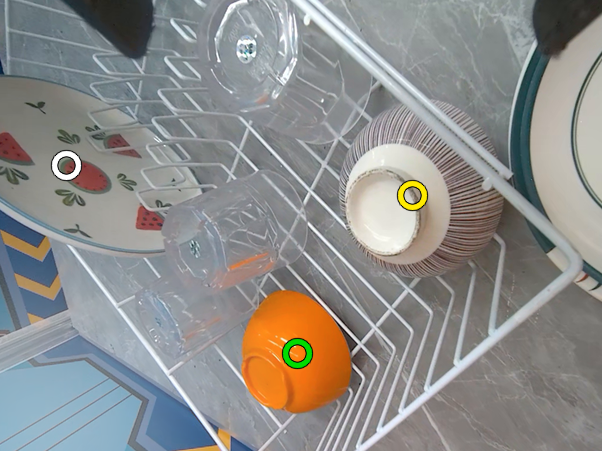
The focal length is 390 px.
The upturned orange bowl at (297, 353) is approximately 0.103 metres in width.
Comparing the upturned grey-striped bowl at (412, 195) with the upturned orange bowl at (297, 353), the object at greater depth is the upturned orange bowl.
